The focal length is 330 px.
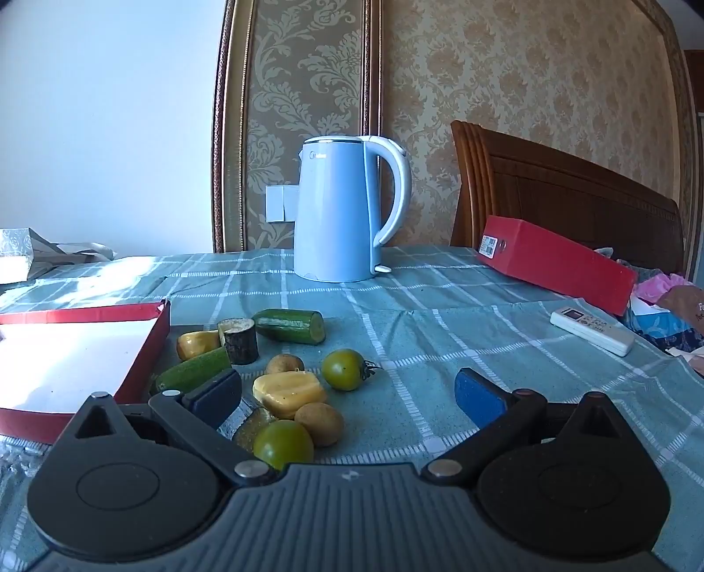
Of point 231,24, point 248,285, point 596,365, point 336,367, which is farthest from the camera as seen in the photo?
point 231,24

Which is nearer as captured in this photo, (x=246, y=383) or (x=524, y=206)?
(x=246, y=383)

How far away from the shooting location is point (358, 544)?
0.127 ft

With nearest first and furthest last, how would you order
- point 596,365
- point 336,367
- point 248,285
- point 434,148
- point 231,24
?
point 336,367 → point 596,365 → point 248,285 → point 231,24 → point 434,148

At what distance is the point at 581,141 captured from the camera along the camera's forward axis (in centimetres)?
96.9

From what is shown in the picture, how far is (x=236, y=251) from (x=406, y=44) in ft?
2.481

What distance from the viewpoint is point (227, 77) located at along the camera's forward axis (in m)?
0.628

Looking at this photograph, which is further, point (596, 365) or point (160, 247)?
point (160, 247)

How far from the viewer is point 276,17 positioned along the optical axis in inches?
23.88

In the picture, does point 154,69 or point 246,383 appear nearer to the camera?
point 246,383

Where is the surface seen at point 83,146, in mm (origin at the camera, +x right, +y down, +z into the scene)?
(-764, -422, 643)

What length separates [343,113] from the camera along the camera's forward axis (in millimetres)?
736

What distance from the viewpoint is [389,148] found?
1.508ft

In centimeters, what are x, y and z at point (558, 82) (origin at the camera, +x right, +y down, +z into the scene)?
(79.4, -80.1, 87.2)

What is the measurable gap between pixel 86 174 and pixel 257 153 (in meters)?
0.528

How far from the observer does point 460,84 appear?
0.814m

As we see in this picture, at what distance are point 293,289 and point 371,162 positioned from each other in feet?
0.762

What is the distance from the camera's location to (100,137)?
0.644 m

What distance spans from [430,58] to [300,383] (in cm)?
97.0

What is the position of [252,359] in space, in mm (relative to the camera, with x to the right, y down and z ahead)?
(-89, 61, 290)

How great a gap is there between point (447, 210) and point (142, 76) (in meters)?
0.964

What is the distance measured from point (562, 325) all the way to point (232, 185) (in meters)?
0.726

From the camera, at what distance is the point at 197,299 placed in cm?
43.0
